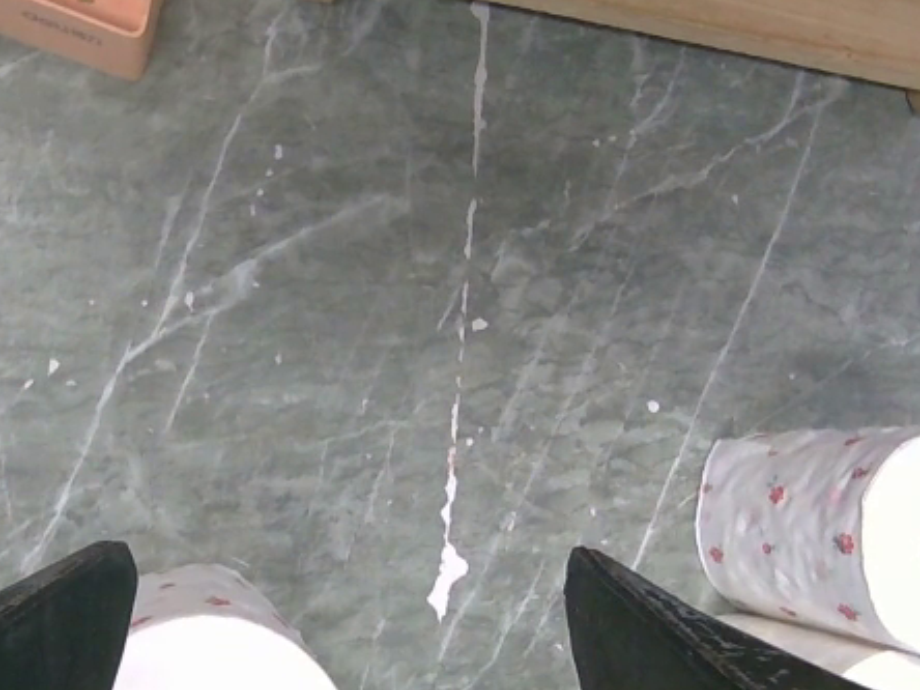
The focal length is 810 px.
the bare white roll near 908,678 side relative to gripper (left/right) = Right.
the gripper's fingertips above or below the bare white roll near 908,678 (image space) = Above.
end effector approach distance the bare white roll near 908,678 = 8.6 centimetres.
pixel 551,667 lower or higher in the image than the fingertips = Lower.
